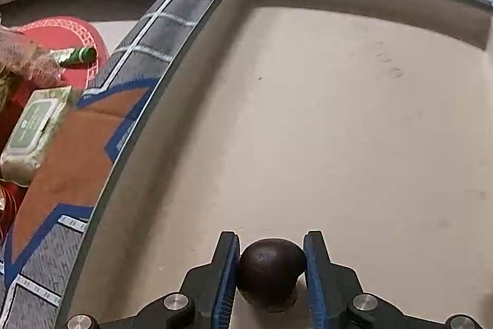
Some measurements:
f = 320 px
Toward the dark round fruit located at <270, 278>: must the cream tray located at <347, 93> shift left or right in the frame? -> left
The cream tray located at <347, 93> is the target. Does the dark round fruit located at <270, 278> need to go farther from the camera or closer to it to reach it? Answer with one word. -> farther
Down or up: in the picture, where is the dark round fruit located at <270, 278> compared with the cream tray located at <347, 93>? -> down
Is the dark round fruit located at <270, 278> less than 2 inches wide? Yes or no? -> Yes.
